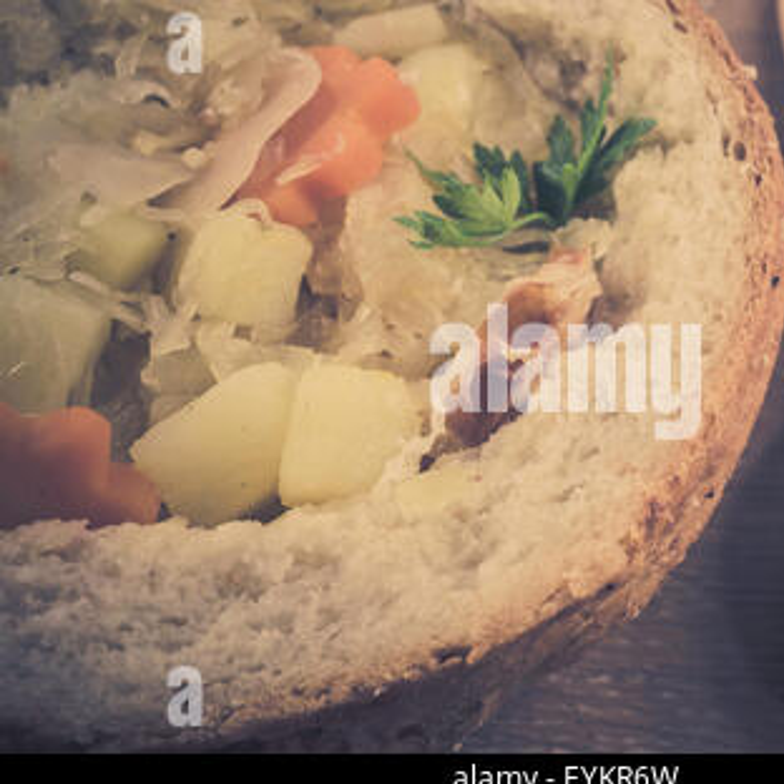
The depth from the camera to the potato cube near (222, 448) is 230mm.
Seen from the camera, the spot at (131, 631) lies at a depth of 229mm.
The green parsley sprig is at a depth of 255mm.
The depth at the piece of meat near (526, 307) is 239mm.
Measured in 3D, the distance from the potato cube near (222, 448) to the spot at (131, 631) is 32mm.
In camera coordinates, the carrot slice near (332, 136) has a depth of 248mm.
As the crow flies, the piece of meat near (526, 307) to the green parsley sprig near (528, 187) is 27mm.
